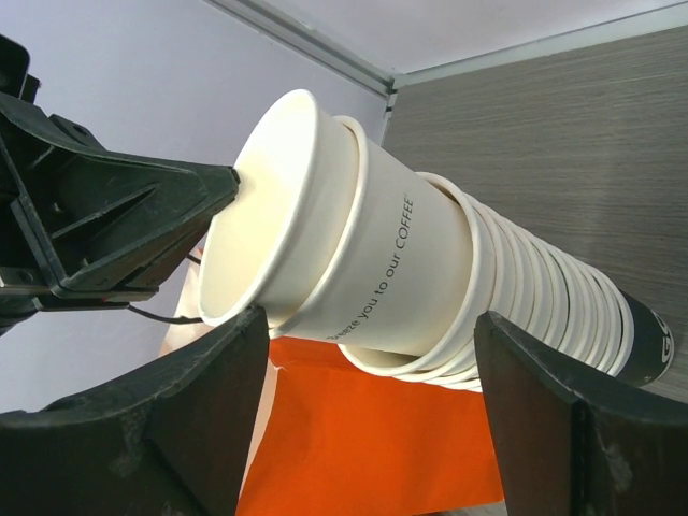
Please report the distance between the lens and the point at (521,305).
Roughly 7.6 in.
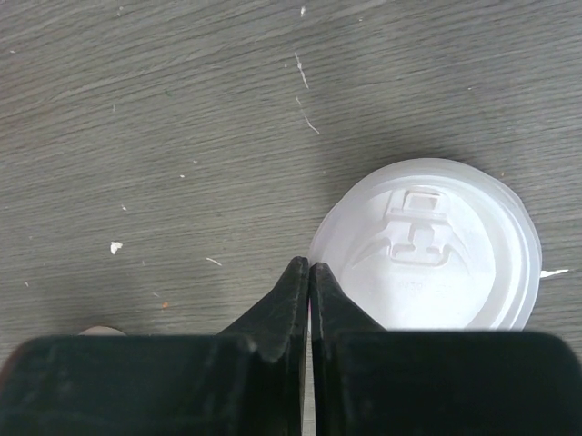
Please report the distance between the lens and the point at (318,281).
Roughly 4.7 in.
